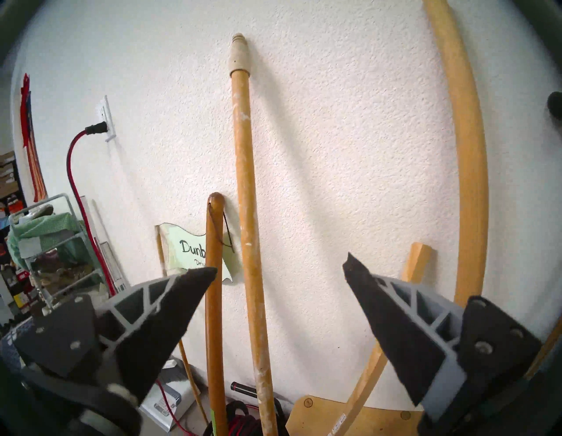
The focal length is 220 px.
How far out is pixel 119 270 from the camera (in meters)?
0.800

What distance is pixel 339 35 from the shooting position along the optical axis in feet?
0.805

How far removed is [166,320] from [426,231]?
0.330m

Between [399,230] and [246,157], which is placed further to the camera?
[399,230]

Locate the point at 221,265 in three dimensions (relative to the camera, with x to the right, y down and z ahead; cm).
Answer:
(-10.6, 9.6, 39.4)

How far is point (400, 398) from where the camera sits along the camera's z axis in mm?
403

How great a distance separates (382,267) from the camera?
33.2 cm

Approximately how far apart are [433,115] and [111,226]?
0.936 metres

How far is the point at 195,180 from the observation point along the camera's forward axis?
439 mm

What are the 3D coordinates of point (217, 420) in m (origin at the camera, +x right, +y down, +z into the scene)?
(-0.118, 0.403, 0.341)

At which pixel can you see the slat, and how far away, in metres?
[467, 151], 0.183 metres

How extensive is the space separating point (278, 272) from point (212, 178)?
0.750ft

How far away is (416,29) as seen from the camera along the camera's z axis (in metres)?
0.204

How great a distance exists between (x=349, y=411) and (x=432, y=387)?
37.7 cm

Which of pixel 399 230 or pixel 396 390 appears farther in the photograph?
pixel 396 390

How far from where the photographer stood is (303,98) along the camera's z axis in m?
0.296

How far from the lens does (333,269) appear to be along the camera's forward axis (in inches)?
14.63

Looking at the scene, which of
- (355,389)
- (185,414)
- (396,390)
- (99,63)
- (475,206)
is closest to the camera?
(475,206)
